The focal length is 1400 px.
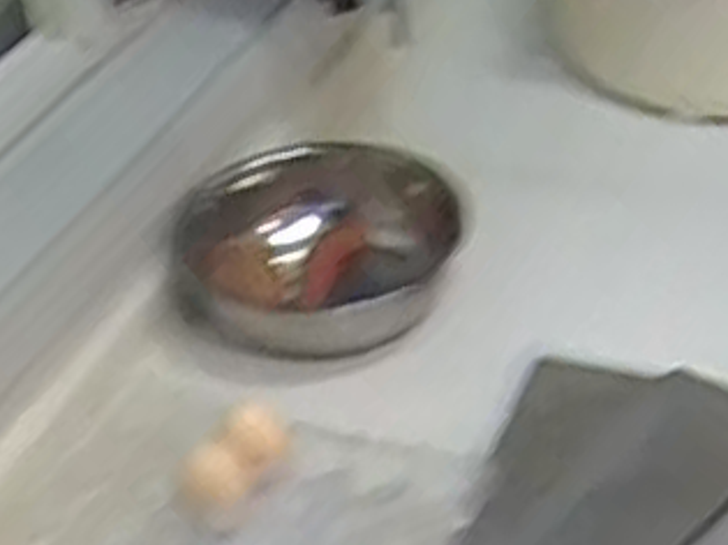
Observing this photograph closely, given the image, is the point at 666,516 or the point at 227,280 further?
the point at 227,280

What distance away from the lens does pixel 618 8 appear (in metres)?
1.39

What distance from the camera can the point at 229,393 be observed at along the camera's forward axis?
40.46 inches

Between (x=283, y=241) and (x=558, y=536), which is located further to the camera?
(x=283, y=241)

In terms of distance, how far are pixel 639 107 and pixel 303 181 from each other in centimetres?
43.9

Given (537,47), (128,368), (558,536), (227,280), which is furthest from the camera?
(537,47)

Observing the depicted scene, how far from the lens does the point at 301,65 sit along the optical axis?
1.26 m

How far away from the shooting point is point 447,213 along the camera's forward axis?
1.14 m

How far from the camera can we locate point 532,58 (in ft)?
5.30

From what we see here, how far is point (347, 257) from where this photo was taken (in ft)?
3.86

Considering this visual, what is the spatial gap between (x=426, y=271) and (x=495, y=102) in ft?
1.98

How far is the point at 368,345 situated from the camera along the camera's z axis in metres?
1.09

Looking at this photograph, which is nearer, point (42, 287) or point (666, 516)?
point (666, 516)

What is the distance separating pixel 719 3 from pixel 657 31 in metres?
0.15

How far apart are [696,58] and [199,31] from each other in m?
0.45

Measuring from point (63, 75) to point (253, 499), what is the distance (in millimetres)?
482

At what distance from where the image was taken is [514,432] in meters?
0.89

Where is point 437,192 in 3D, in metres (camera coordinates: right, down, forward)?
(0.061, -0.065, 1.145)

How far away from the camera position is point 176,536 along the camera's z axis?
34.29 inches

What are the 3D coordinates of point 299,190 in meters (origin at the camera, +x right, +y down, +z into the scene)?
(-0.054, -0.069, 1.181)

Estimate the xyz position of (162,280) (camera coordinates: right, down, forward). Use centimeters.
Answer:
(-15.2, 0.6, 107.0)

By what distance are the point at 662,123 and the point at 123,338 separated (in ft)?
2.13

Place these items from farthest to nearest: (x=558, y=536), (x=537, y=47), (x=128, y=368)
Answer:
(x=537, y=47) > (x=128, y=368) > (x=558, y=536)
